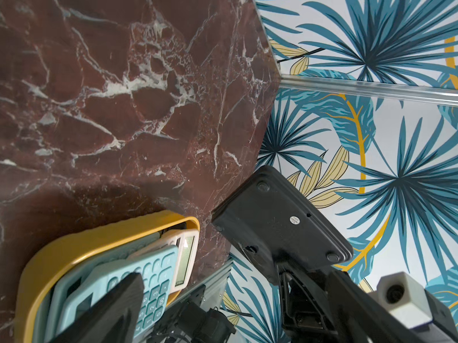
The storage box at (58,252) sits 21.4 cm from the gripper's fingertips.
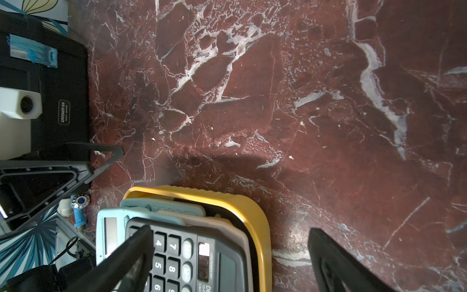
The storage box at (253,215) sits 8.8 cm from the gripper's fingertips.
